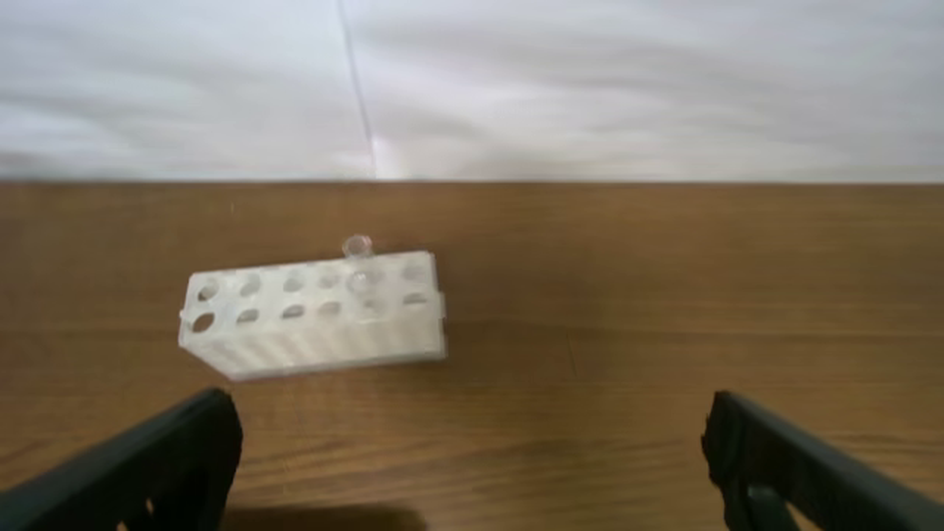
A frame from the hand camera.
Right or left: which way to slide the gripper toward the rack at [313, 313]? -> left
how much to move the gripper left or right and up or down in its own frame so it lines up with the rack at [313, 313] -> left by 11.3 centimeters and down by 11.3 centimeters
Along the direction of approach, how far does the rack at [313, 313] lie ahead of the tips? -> 20.8 centimeters
